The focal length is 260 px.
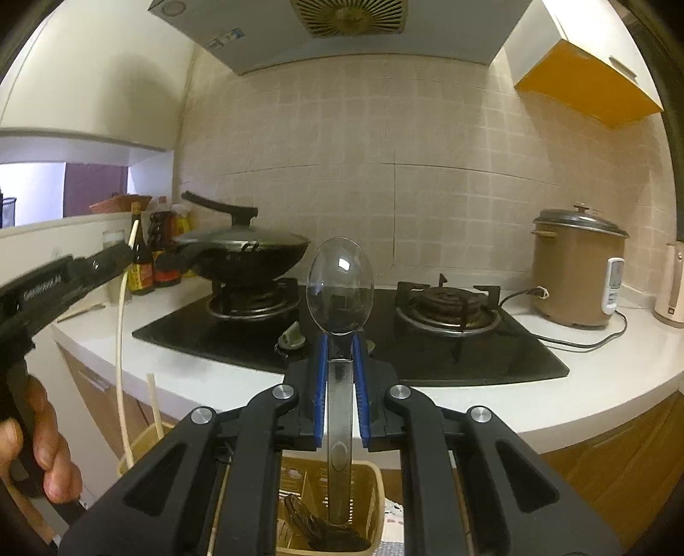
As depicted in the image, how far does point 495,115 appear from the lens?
608mm

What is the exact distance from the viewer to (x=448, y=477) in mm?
45

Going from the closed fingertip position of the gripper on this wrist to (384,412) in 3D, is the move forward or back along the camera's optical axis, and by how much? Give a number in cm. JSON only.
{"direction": "back", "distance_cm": 5.4}

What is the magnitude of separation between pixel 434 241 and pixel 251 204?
59.0 centimetres

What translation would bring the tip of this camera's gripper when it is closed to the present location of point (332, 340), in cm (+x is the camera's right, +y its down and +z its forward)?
(-0.5, -0.8, -1.0)

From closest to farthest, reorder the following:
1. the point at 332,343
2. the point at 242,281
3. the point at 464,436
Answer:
the point at 464,436
the point at 332,343
the point at 242,281

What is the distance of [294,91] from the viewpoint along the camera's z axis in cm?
69.7

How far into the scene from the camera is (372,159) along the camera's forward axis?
2.348 ft

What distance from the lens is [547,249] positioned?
17.88 inches

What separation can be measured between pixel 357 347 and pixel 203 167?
96.3 centimetres

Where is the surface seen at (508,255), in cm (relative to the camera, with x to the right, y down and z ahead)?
(52.5, -7.2, 70.1)

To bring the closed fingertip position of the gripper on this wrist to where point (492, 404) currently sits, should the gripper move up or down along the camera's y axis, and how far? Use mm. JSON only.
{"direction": "down", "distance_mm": 105}

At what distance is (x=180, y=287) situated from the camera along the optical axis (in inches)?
28.44

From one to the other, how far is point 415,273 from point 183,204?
86.3 cm

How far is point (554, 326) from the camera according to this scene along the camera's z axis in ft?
1.357

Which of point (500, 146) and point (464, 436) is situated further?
point (500, 146)

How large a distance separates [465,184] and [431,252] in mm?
234

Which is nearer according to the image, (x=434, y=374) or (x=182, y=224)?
(x=434, y=374)

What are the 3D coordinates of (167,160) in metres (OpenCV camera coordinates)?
(-0.678, -0.462, 0.792)

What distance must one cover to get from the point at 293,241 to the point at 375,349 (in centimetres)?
26.0

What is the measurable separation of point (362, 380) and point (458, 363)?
0.294m

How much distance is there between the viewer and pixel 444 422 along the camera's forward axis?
0.069m

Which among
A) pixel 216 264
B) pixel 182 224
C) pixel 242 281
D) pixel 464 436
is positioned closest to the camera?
pixel 464 436

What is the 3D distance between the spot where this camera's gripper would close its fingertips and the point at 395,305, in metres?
0.410

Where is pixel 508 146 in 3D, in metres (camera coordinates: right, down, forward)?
(0.527, -0.415, 0.624)

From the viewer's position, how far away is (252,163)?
0.775 meters

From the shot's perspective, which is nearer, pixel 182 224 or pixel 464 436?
pixel 464 436
